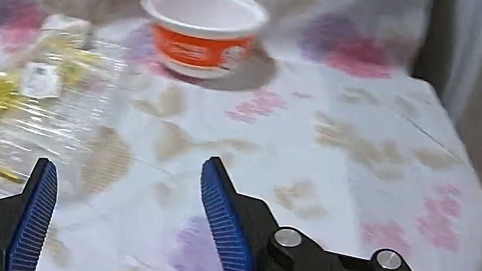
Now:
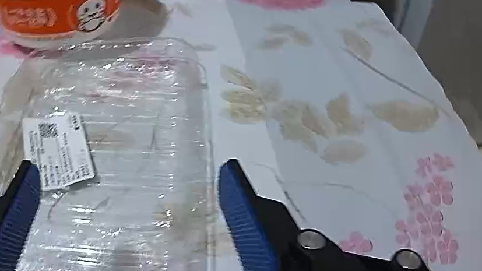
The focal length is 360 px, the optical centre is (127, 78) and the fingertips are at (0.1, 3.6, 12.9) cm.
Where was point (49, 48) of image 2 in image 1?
[194, 75]
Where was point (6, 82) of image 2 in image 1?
[159, 94]
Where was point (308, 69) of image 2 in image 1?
[371, 120]
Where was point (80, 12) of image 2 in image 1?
[223, 54]
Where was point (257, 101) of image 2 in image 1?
[335, 135]
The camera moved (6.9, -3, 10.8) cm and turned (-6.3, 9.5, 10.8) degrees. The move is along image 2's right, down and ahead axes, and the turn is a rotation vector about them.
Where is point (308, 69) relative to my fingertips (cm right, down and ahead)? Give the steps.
Match in image 1: (371, 120)
Lens distortion: large, but it mostly cancels out here
Without the rotation = (371, 120) rotated by (6.3, -9.5, -10.8) degrees = (292, 41)
Parallax in y = 41 - 69 = -28 px
Pixels from centre = 41 - 78 = -37 px
Depth = (focal length · move down - pixels from centre · move ahead) / parallax = (360 · (-3) - (-37) · 10.8) / (-28) = (-1080 - (-399.6)) / (-28) = -680.4 / (-28) = 24.3 cm
Right of the camera ≈ 13.4 cm
Down from the camera ≈ -0.7 cm
From the fingertips = (right, down, depth) - fingertips = (13.4, -0.7, 24.3) - (0.1, 3.6, 12.9) = (13.3, -4.3, 11.4) cm
Between the fingers? no
